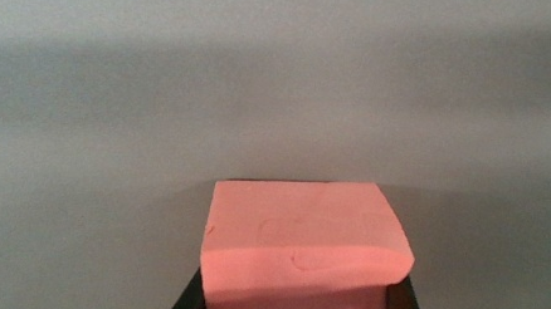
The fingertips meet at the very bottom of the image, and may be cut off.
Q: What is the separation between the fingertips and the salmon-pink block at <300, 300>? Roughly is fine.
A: 3 centimeters
